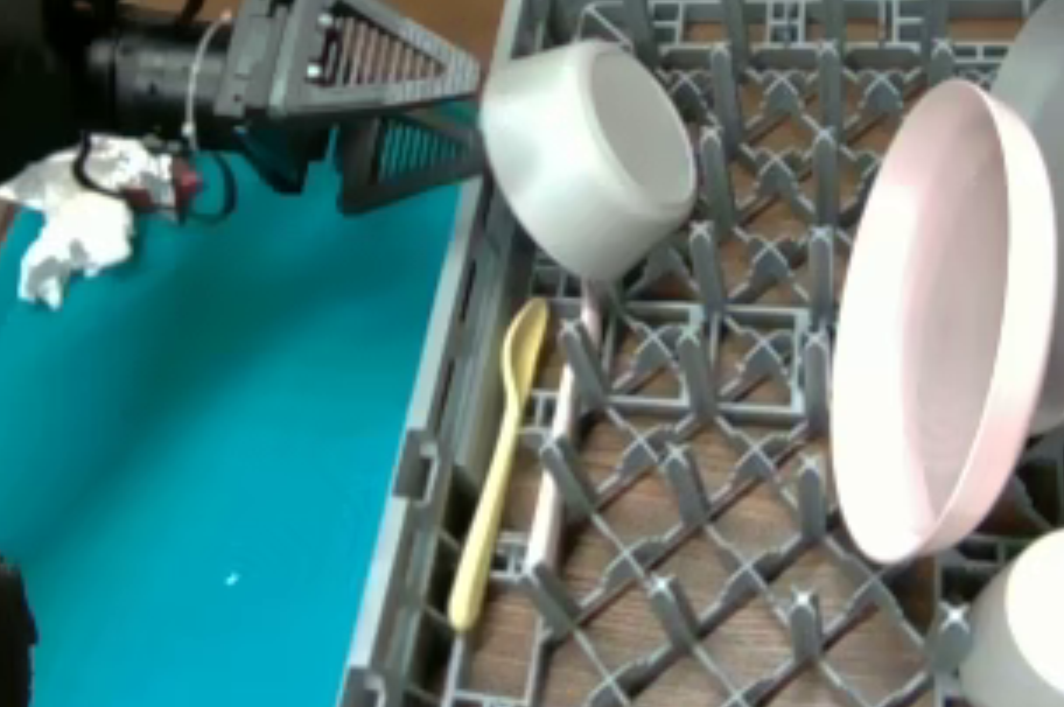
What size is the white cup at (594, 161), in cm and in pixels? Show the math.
True span ≈ 10.3 cm
Edge pixels: (535, 57), (646, 252)
Apparent span = sqrt((646 - 535)^2 + (252 - 57)^2) = 224 px
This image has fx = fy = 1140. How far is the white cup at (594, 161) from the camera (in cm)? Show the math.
Depth = focal length * true span / apparent span = 1140 * 10.3 / 224 = 52.4 cm
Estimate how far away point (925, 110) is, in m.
0.468
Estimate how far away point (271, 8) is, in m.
0.448
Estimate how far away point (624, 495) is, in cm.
53.3
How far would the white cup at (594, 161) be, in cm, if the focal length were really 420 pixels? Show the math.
Depth = focal length * true span / apparent span = 420 * 10.3 / 224 = 19.3 cm
